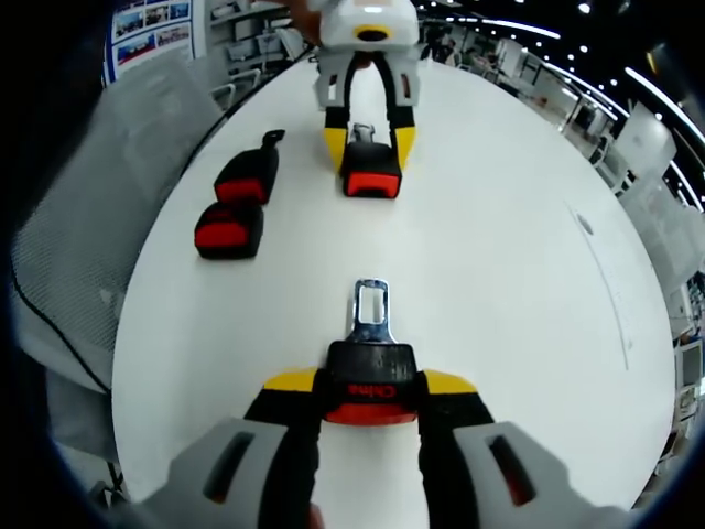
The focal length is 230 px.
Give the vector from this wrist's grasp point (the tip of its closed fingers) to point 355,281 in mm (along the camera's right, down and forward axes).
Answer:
(-8, -54, 37)

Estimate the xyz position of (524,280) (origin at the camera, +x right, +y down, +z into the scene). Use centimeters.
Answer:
(15.4, 0.9, 18.0)

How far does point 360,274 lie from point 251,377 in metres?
0.102

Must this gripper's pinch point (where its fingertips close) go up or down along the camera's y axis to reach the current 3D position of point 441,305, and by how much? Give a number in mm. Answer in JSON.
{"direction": "up", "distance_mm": 37}

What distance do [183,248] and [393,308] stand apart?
0.184 metres

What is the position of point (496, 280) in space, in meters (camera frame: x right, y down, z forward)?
(0.116, 0.008, 0.176)

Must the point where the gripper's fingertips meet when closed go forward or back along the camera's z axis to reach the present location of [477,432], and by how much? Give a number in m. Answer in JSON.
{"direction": "back", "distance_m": 0.073}

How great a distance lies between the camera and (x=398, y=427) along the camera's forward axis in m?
0.116

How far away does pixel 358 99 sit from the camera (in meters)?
0.354

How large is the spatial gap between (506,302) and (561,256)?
13.7 cm

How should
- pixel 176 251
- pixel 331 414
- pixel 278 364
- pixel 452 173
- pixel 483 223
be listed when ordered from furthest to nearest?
pixel 452 173
pixel 483 223
pixel 176 251
pixel 278 364
pixel 331 414

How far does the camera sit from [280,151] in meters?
0.238

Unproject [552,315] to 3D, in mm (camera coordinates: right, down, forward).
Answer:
(183, 43, 164)

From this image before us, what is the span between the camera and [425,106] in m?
0.376

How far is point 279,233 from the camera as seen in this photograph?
0.177 meters

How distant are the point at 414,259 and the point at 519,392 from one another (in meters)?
0.137

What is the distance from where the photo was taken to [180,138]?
0.726 ft

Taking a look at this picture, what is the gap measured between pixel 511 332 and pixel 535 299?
0.051 m

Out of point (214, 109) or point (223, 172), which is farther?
point (214, 109)

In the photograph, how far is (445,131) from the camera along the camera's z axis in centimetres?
31.5

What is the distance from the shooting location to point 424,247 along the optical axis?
0.185m

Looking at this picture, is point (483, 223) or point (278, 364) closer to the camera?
point (278, 364)

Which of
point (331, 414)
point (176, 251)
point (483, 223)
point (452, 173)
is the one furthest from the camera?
point (452, 173)

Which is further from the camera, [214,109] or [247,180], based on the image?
[214,109]

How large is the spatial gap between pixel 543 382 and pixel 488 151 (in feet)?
1.116

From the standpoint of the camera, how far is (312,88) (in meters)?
0.384

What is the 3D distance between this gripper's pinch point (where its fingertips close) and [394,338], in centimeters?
3.1
